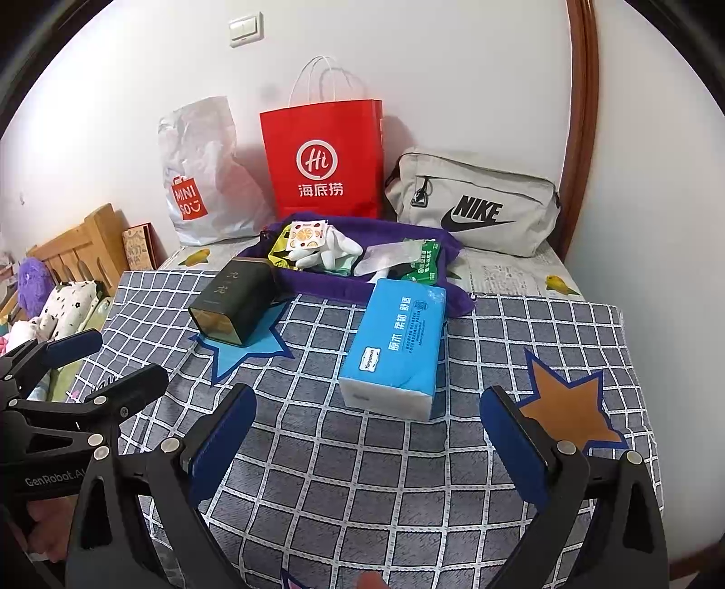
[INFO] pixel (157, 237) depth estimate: 74 cm
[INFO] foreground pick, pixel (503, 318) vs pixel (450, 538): Pixel (450, 538)
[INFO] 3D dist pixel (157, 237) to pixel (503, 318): 103 cm
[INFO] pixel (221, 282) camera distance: 35 cm
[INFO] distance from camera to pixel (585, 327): 33 cm
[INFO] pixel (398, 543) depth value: 16 cm
